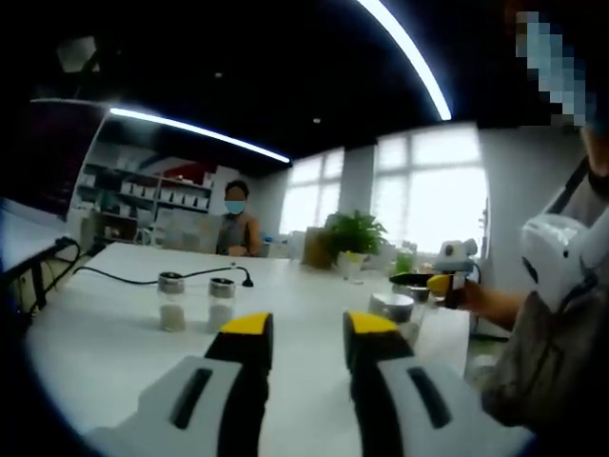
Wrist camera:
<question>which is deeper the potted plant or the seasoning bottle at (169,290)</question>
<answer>the potted plant</answer>
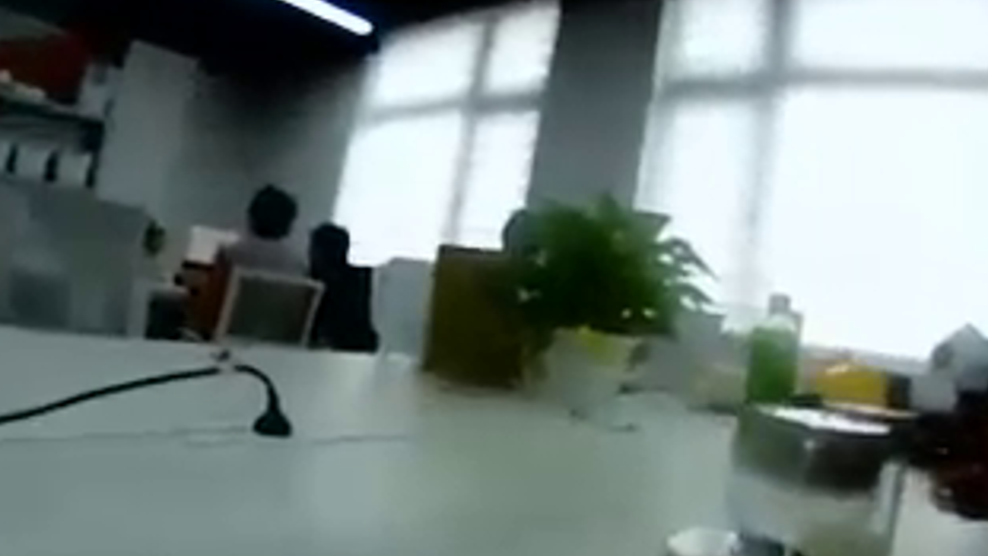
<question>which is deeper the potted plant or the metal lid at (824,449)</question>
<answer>the potted plant</answer>
